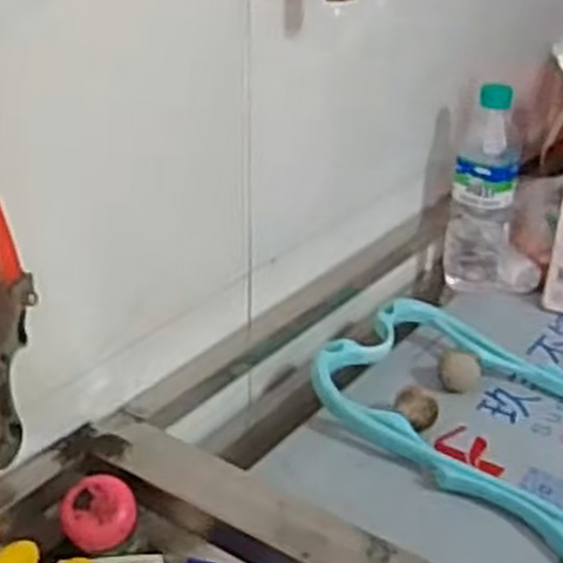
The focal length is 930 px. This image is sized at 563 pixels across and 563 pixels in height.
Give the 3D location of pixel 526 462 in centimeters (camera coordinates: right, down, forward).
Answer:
(19.9, 14.8, 75.6)

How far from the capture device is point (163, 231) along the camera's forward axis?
0.667 m

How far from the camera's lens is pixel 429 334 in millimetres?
917

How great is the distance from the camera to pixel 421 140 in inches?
37.70

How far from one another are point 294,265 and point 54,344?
0.282 m

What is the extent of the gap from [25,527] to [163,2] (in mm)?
352

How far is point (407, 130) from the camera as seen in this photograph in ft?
3.097

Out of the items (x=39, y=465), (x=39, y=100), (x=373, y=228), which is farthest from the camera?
(x=373, y=228)

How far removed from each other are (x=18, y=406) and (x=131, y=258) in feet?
0.426

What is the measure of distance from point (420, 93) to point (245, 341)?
0.341 m

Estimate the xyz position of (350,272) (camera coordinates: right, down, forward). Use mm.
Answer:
(66, -8, 888)

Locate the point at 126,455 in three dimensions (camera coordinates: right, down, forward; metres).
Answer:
(-0.103, 0.115, 0.616)

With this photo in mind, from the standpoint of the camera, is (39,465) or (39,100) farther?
(39,465)

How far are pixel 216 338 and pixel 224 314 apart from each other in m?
0.020

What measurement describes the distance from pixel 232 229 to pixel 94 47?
0.665 feet

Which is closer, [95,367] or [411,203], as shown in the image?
[95,367]

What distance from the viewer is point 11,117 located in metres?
0.536

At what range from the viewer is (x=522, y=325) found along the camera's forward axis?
3.088 feet

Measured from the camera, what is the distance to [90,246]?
61.4cm

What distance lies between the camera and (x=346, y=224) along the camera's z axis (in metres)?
0.890

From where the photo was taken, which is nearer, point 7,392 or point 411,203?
point 7,392

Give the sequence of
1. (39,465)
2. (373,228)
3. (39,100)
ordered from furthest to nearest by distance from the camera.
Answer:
(373,228), (39,465), (39,100)

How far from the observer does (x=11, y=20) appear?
1.692ft
